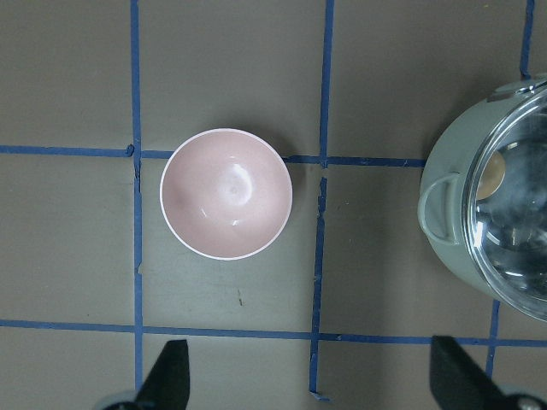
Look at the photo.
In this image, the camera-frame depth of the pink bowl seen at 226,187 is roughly 505 mm.
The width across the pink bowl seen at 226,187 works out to 148 mm.
